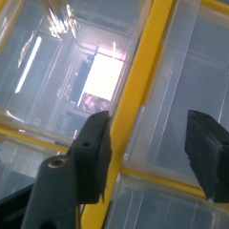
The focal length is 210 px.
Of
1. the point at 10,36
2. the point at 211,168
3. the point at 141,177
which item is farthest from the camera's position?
the point at 10,36

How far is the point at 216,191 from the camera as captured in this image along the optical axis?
0.07 meters

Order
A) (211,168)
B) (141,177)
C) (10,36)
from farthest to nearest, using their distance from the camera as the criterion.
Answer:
(10,36) > (141,177) > (211,168)

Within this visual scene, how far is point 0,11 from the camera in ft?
0.41

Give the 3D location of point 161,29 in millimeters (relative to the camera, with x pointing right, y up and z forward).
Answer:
(30, 53, 127)

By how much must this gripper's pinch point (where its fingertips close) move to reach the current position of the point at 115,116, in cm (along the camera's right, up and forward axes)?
(-1.7, 0.5, 1.0)

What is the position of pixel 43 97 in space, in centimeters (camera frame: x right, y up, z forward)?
(-4.6, 1.1, 13.6)

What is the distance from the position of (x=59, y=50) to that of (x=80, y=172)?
9.7cm

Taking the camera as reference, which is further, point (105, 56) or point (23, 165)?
point (105, 56)

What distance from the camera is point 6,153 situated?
0.12 meters

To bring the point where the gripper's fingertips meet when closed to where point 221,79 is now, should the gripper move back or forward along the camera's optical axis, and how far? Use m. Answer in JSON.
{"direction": "forward", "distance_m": 0.024}

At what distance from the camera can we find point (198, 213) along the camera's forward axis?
0.12 m

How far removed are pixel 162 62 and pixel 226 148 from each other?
0.07 metres

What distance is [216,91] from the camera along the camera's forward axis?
13.5cm

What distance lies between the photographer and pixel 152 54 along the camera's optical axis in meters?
0.12

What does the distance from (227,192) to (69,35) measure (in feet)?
0.41

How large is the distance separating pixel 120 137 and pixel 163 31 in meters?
0.07

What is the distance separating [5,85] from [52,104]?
0.03 meters

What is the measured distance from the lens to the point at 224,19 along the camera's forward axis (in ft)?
0.44

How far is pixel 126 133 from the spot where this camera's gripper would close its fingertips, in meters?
0.01

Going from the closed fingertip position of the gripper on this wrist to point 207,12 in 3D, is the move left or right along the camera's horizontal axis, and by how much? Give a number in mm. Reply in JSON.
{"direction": "right", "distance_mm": 44}

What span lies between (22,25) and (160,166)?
125 mm

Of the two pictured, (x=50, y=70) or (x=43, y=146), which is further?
(x=50, y=70)

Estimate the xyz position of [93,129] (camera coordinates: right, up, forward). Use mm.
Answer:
(-9, -6, 85)

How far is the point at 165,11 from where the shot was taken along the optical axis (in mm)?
128

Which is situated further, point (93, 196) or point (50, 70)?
point (50, 70)

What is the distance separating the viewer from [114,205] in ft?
0.37
